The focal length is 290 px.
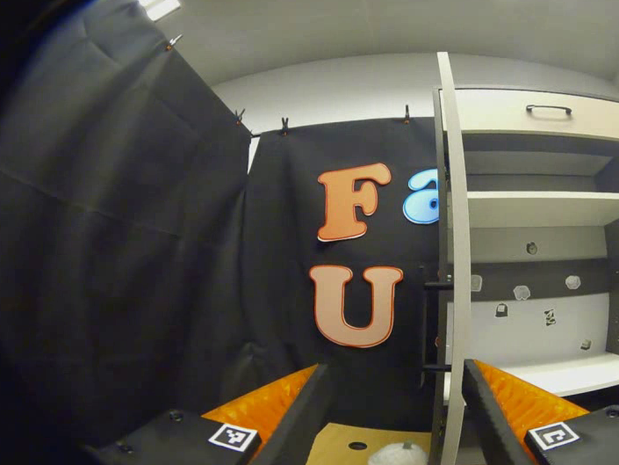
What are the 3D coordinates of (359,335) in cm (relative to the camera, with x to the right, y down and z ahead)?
(14.9, 38.6, 86.3)

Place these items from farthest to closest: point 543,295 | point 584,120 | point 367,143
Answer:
point 367,143
point 543,295
point 584,120

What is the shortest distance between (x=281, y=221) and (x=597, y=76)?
295.7 cm

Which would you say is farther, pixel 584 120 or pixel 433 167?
pixel 433 167

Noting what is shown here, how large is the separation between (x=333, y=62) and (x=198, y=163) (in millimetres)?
1724

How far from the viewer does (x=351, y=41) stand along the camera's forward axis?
1777 millimetres

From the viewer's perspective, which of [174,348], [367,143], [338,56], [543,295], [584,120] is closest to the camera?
[584,120]

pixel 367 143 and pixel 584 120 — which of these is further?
pixel 367 143

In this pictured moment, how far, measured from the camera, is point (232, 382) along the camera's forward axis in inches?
32.56

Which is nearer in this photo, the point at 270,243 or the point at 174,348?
the point at 174,348

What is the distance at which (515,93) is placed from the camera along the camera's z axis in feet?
1.42

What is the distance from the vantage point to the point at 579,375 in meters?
0.34

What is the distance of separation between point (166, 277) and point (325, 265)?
534 mm

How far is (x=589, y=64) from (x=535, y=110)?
7.712ft

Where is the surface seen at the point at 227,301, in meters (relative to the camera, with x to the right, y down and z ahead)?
(-0.308, 0.270, 0.965)

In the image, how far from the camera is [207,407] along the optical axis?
71.0 cm

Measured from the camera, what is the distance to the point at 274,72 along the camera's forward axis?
212.5cm

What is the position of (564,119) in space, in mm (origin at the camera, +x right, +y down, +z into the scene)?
(511, -291, 364)

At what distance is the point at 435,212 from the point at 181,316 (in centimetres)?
89.1

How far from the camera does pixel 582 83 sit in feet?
3.71

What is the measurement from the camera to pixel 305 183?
106.7 cm

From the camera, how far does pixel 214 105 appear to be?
0.99m

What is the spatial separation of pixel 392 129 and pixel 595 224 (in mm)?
820
